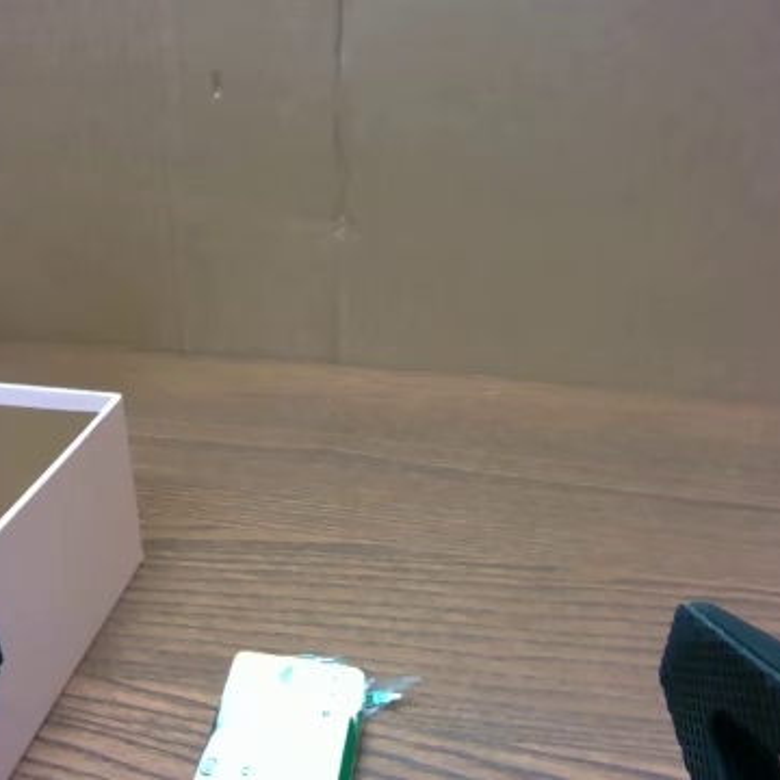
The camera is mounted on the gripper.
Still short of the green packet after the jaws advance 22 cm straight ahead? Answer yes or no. no
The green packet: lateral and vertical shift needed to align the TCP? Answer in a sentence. Adjust 0.9 cm left and 16.0 cm down.
